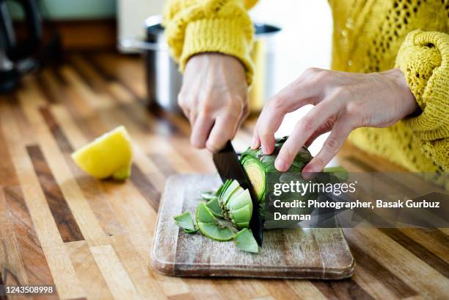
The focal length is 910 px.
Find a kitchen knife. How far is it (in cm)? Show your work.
Location: (240, 175)
Opposite edges: (223, 148), (261, 245)
Size in pixels = √((261 − 223)² + (245 − 148)²) = 104 px
Real size ≈ 11.9 cm
Distance = focal length × real size / size in pixels = 910 × 11.9 / 104 = 104.1 cm
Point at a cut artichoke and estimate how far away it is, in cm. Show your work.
Location: (267, 166)
Opposite edges: (249, 178), (307, 150)
Size in pixels = √((307 − 249)² + (178 − 150)²) = 64 px
Real size ≈ 7.1 cm
Distance = focal length × real size / size in pixels = 910 × 7.1 / 64 = 101.0 cm
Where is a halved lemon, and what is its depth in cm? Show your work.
Location: (107, 155)
Opposite edges: (78, 165), (131, 147)
Size in pixels = √((131 − 78)² + (165 − 147)²) = 56 px
Real size ≈ 7.1 cm
Distance = focal length × real size / size in pixels = 910 × 7.1 / 56 = 115.4 cm
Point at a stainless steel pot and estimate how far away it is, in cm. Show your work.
Location: (172, 77)
Opposite edges: (121, 46), (274, 68)
Size in pixels = √((274 − 121)² + (68 − 46)²) = 155 px
Real size ≈ 25.4 cm
Distance = focal length × real size / size in pixels = 910 × 25.4 / 155 = 149.1 cm
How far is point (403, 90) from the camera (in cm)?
97.4
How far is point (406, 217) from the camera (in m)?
1.044
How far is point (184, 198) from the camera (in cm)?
108.3
